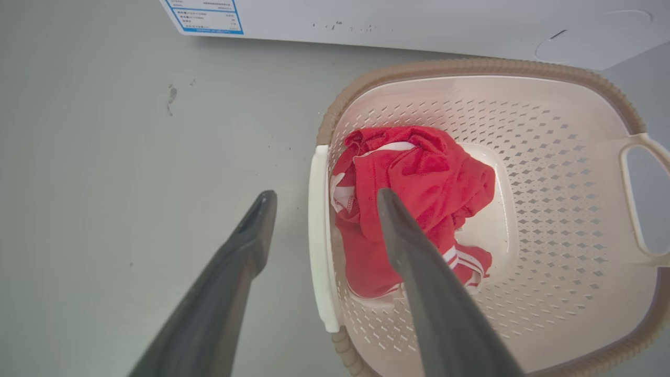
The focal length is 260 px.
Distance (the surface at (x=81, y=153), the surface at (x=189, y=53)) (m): 0.20
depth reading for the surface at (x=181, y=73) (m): 0.36
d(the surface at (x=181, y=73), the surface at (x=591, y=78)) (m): 0.47
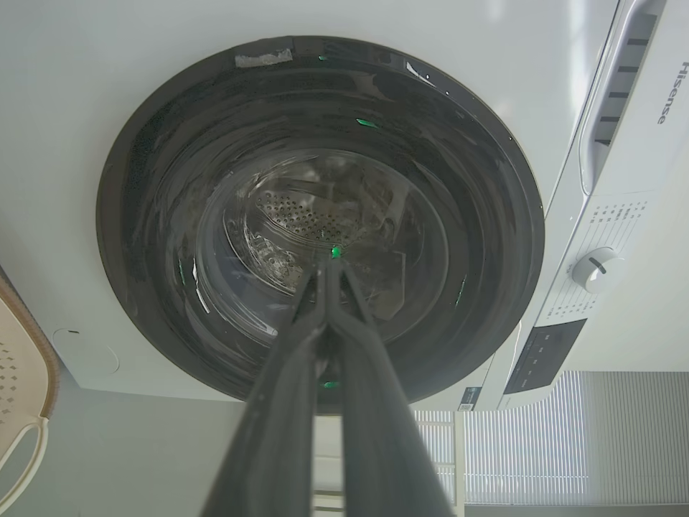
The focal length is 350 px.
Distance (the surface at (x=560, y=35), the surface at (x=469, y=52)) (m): 0.08
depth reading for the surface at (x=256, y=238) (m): 0.47
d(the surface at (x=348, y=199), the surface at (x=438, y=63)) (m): 0.18
